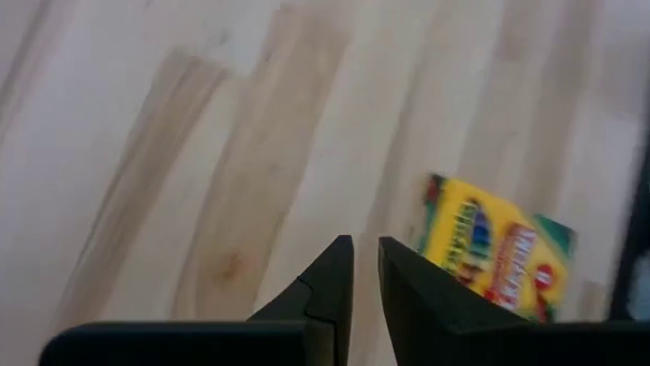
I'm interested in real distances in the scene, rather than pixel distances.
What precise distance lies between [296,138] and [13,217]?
13.3cm

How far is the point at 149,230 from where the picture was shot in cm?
16.9

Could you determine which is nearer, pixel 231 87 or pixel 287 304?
pixel 287 304

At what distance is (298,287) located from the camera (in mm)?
72

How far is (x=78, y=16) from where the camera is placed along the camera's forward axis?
0.549ft

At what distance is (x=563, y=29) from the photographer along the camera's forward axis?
237 mm

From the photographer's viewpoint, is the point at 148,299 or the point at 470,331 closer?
the point at 470,331

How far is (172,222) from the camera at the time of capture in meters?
0.17

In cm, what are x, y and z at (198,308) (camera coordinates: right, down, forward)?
(-6.3, 6.2, 17.2)

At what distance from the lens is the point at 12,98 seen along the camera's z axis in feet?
0.52

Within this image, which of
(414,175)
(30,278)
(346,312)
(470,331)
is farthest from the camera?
(414,175)

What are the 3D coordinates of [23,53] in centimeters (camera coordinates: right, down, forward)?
(-13.7, -5.9, 16.1)

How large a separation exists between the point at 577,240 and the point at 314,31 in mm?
220

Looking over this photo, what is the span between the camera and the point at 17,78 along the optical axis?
0.16 m

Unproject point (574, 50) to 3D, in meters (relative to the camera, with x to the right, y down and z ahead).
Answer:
(0.175, -0.093, 0.239)

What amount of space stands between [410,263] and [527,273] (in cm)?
16.4

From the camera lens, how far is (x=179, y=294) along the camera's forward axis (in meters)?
0.17

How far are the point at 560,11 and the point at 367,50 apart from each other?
151 millimetres

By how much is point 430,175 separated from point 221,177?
0.12 meters

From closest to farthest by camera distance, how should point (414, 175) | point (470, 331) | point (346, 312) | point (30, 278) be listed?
point (470, 331)
point (346, 312)
point (30, 278)
point (414, 175)

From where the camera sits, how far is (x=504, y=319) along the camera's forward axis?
5.8cm

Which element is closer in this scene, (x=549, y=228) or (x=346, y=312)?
(x=346, y=312)

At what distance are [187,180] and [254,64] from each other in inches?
2.75
